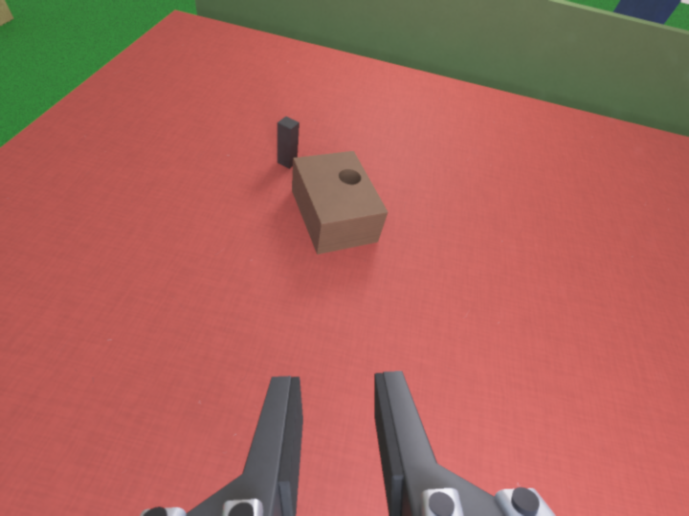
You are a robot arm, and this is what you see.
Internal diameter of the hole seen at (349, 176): 2.6 centimetres
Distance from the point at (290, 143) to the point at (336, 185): 9.5 centimetres
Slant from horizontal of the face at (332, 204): 0°
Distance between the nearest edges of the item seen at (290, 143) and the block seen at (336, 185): 3.8 centimetres
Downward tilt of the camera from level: 52°
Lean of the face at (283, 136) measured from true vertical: 0°
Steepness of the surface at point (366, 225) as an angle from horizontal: 90°
